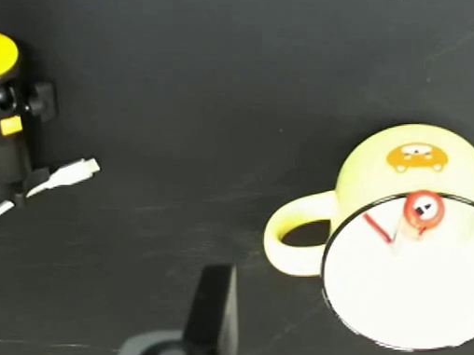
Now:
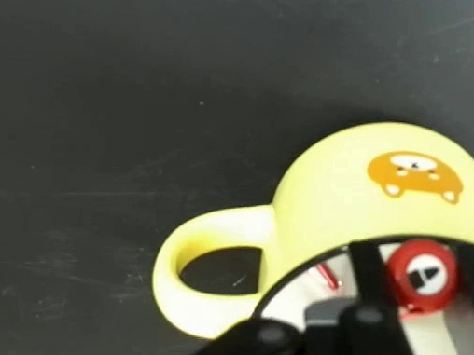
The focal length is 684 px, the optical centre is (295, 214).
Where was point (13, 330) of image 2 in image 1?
[178, 299]
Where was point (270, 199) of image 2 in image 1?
[334, 186]
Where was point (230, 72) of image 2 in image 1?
[296, 108]
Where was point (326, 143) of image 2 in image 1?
[363, 144]
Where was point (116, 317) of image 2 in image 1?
[244, 282]
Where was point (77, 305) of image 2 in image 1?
hidden
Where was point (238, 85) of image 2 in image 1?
[303, 115]
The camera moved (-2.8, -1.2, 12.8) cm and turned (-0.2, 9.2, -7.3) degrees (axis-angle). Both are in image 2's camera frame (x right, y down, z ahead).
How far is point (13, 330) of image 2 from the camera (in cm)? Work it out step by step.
In image 1: (178, 299)
Lens distortion: small
Corrected for the turn = (178, 299) rotated by (0.2, -9.2, 7.3) degrees = (51, 277)
Parallax in y = 277 - 330 = -53 px
Pixels from centre = 277 - 214 = 63 px
Depth = (focal length · move down - pixels from centre · move ahead) / parallax = (684 · (-1.2) - 63 · 12.8) / (-53) = (-820.8 - 806.4) / (-53) = -1627.2 / (-53) = 30.7 cm
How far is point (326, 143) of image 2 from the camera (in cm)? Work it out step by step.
In image 1: (363, 144)
Lens distortion: small
Corrected for the turn = (363, 144) rotated by (0.2, -9.2, 7.3) degrees = (262, 144)
Parallax in x = 262 - 326 = -64 px
Pixels from centre = 262 - 295 = -33 px
Depth = (focal length · move right - pixels from centre · move ahead) / parallax = (684 · (-2.8) - (-33) · 12.8) / (-64) = (-1915.2 - (-422.4)) / (-64) = -1492.8 / (-64) = 23.3 cm
